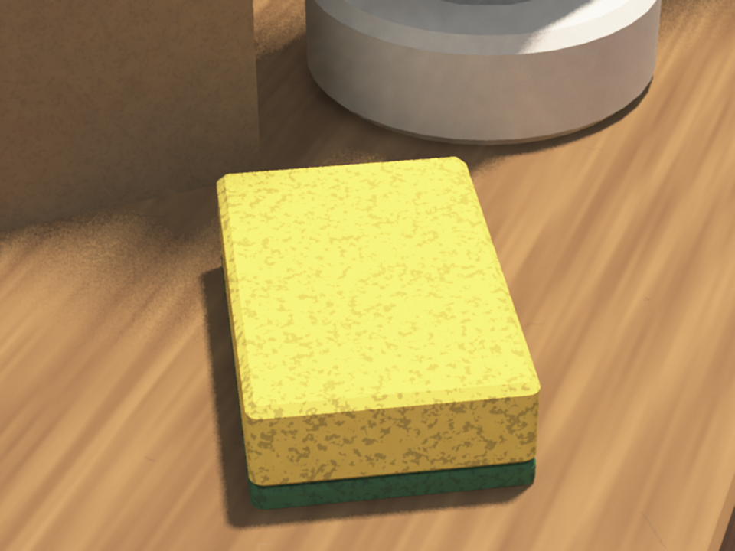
* **the sponge at (372, 335) depth estimate (centimeters):** 42
* **camera-to-point (376, 428) distance (centimeters):** 40
* **point (24, 353) z distance from camera (centimeters):** 46
* **point-to-point distance the sponge at (372, 335)–point (305, 222) (centimeters):** 5
